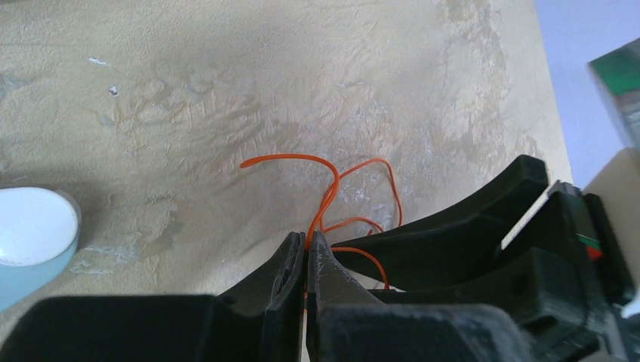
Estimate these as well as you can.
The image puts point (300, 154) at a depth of 19.5 cm.
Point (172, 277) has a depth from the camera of 15.4 cm.
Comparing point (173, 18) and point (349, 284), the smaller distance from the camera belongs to point (349, 284).
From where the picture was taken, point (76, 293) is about 13.3 cm away.
